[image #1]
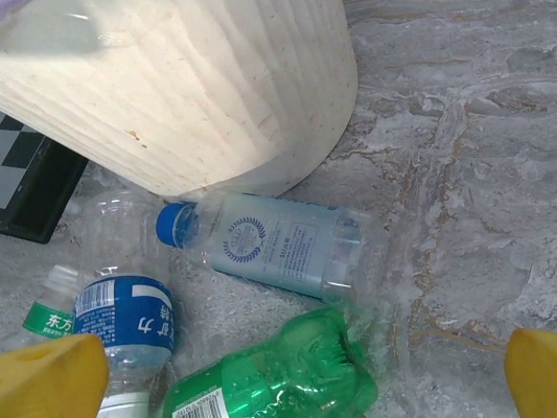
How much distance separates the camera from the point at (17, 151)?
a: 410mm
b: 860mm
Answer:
a
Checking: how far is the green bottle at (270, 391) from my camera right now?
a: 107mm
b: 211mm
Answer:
b
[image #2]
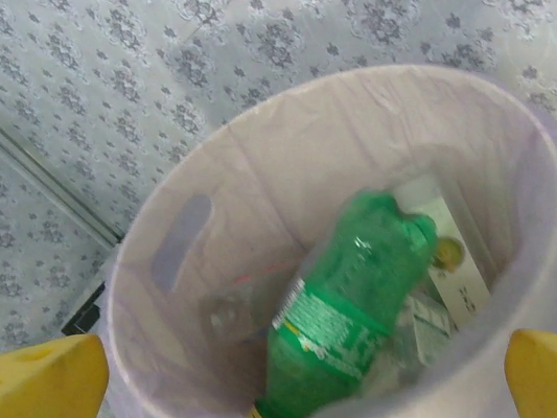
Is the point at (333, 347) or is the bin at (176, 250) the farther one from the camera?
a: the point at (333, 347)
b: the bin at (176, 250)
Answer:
b
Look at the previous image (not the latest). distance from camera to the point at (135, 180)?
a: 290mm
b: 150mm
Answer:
a
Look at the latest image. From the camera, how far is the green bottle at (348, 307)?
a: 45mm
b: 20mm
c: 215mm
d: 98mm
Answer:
c
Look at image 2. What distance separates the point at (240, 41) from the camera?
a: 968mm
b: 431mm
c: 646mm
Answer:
b
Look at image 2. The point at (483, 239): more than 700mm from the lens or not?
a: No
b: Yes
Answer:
a
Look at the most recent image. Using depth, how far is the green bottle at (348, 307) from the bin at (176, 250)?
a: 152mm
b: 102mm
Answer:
a
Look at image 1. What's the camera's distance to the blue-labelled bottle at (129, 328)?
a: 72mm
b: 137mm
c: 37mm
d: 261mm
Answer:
d
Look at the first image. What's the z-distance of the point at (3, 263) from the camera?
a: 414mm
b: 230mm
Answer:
a
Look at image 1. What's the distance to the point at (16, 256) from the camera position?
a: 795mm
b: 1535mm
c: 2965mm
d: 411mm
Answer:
d
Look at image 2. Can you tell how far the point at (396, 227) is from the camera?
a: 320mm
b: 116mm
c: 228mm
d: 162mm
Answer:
c
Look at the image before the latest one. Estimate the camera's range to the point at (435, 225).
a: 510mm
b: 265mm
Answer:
b
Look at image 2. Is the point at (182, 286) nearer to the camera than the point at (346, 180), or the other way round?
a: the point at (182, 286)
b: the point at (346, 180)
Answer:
a
